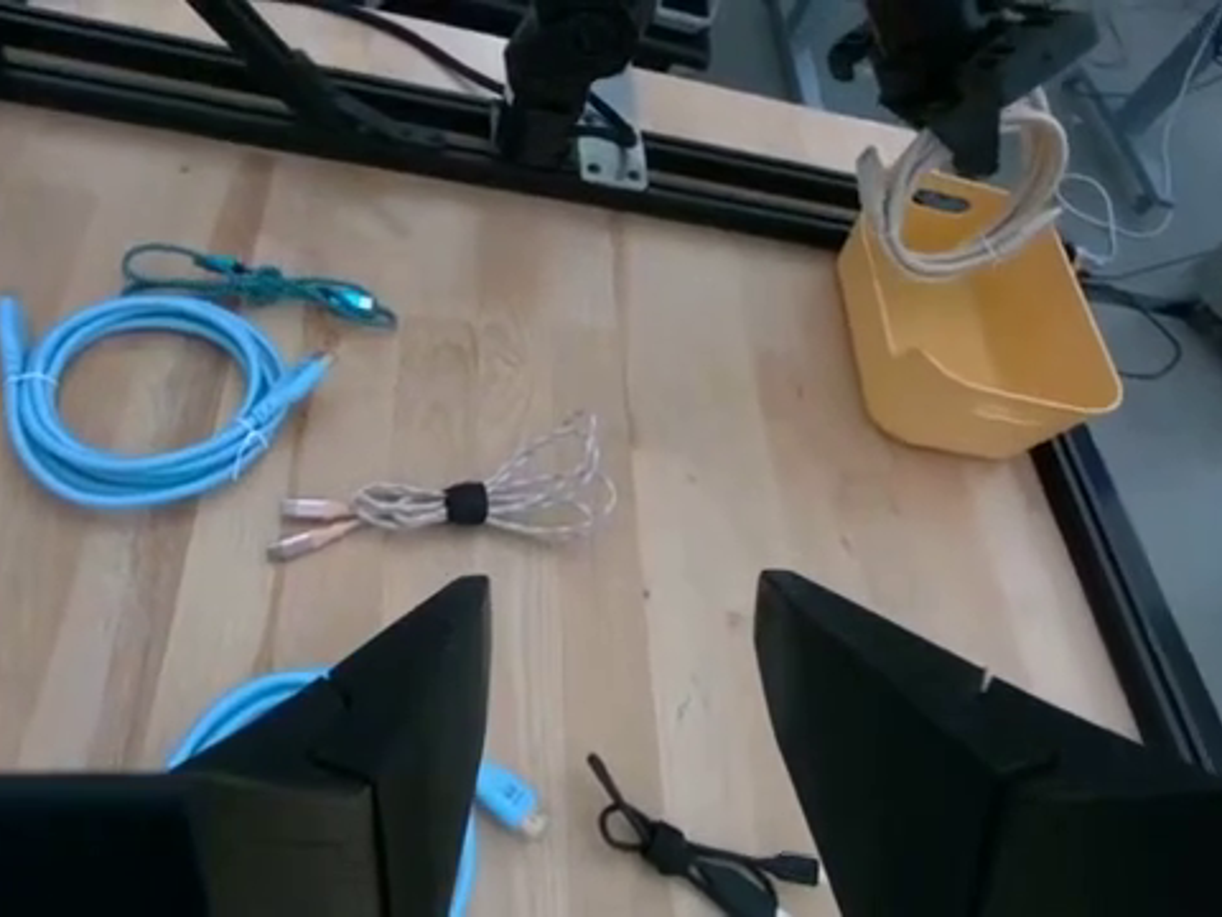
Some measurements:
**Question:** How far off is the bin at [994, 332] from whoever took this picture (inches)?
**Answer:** 24 in

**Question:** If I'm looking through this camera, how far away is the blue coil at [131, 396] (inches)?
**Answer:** 17 in

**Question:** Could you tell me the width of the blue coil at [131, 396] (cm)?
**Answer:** 14 cm

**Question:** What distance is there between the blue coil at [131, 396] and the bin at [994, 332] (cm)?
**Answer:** 59 cm

